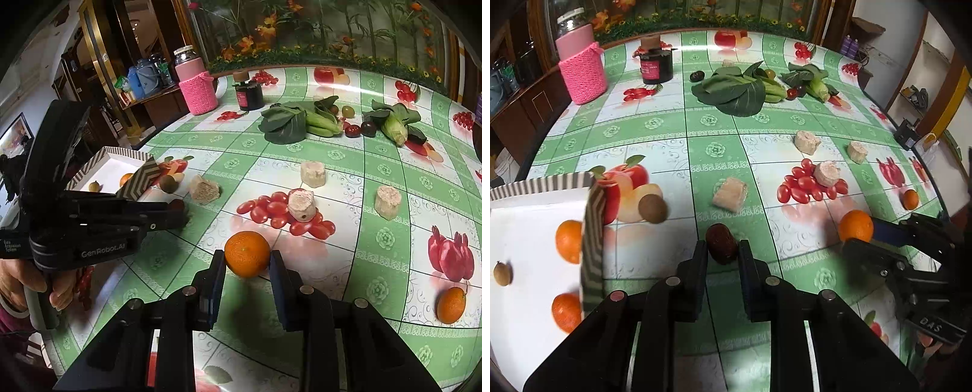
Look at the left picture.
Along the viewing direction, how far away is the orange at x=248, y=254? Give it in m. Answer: 0.106 m
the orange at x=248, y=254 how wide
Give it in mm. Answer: 28 mm
